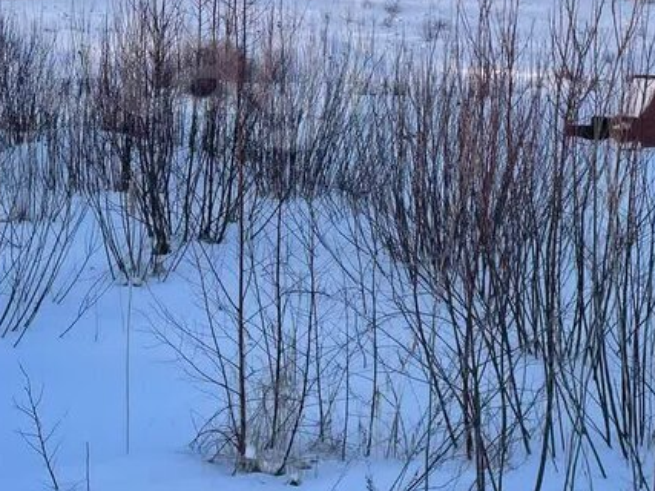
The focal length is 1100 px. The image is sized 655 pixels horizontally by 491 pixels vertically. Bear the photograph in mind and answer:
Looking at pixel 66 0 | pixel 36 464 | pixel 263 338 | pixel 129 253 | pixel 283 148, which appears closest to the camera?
pixel 36 464

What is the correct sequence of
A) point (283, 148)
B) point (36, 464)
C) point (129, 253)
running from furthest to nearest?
point (283, 148) → point (129, 253) → point (36, 464)

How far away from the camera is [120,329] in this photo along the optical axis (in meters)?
5.09

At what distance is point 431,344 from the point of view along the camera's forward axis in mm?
3980

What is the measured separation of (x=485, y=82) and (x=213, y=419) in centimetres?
164

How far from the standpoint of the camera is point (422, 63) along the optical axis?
668 centimetres

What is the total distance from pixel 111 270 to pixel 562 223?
2566 mm

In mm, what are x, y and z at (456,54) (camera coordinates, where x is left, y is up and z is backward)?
(-567, 846, -4908)

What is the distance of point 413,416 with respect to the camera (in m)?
4.24

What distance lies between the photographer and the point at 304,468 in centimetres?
375

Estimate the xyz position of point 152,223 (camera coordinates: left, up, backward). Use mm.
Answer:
(994, 124, -6227)

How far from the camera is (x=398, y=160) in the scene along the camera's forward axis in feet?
18.9

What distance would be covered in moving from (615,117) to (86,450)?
2.14 metres

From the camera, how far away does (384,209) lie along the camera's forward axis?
5.65m

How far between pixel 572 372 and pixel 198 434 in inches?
51.3

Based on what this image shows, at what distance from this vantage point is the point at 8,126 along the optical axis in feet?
24.1

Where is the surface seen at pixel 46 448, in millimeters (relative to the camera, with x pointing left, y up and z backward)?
(965, -698, -3786)

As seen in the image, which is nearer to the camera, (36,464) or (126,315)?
(36,464)

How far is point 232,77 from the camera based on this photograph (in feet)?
20.3

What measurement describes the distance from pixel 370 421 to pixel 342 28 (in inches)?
688

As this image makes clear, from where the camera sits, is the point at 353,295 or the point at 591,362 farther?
the point at 353,295

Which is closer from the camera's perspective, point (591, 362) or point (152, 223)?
point (591, 362)

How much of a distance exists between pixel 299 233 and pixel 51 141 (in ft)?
6.20
